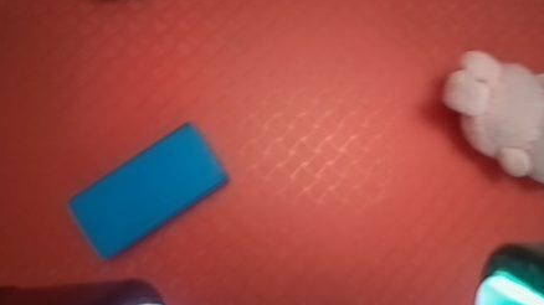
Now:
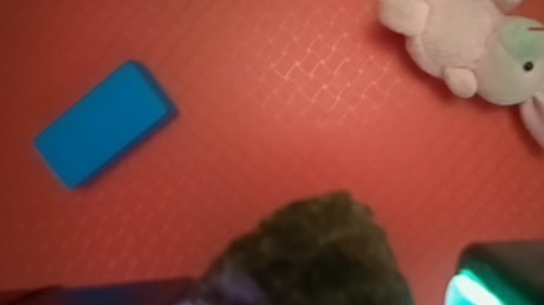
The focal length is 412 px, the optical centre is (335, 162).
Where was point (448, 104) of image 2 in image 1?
[495, 183]
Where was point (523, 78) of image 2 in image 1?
out of view
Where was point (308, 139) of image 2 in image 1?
[361, 213]
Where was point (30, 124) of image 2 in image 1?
[60, 183]
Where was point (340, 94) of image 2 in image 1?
[394, 169]
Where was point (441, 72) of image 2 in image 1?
[496, 151]
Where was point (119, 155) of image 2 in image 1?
[164, 222]
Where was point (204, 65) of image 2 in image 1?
[260, 133]
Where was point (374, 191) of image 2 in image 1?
[425, 268]
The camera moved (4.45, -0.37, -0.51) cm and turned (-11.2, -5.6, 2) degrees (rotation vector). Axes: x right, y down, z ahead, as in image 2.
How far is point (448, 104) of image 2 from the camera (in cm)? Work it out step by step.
Same point in image 1: (495, 183)
Lens distortion: small
Corrected for the turn = (495, 183) rotated by (11.2, 5.6, -2) degrees = (545, 94)
Disparity in x = 545 - 448 = 97 px
Pixels from centre = 545 - 335 = 210 px
Depth = (focal length × move right - pixels from centre × move ahead) / disparity = (412 × 4.45 - 210 × (-0.51)) / 97 = (1833.4 - (-107.1)) / 97 = 1940.5 / 97 = 20.0 cm
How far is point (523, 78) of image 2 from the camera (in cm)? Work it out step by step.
Same point in image 1: out of view, so can't triangulate
Depth ≈ 16.8 cm
